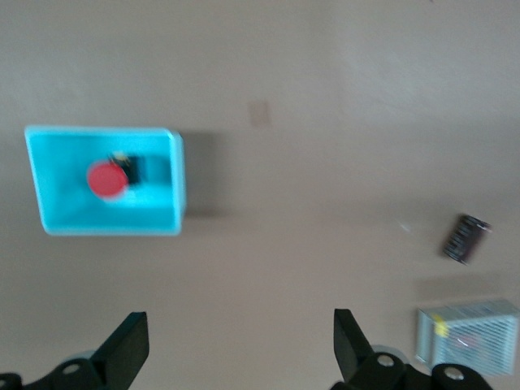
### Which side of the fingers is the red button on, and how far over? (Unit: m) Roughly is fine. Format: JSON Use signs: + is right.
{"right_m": -0.14}

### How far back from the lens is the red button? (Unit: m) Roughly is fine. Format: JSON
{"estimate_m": 0.31}

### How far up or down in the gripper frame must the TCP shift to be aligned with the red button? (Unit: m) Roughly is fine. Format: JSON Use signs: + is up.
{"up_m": 0.07}

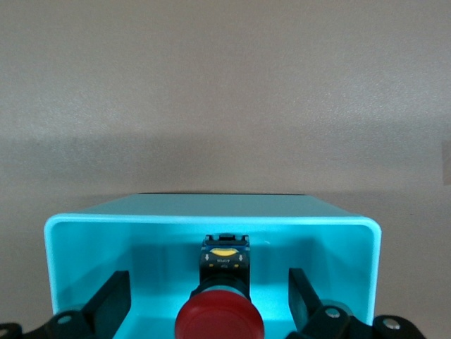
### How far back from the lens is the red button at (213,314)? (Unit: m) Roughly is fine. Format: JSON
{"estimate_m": 0.11}

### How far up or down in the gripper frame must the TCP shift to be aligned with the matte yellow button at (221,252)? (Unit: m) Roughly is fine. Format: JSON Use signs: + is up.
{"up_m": 0.02}

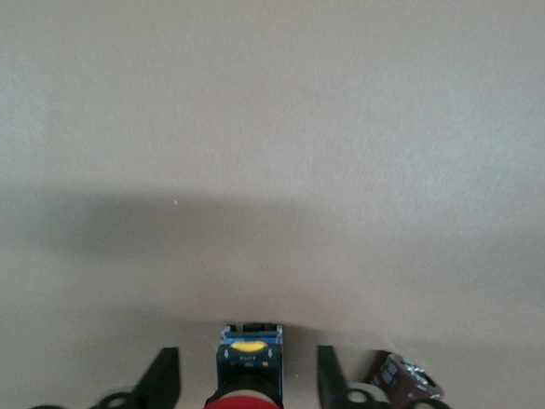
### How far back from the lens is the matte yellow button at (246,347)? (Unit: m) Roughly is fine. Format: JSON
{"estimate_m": 0.15}

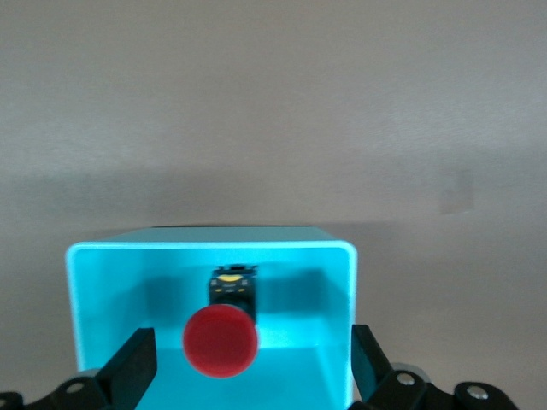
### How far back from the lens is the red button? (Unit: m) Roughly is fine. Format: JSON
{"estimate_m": 0.16}

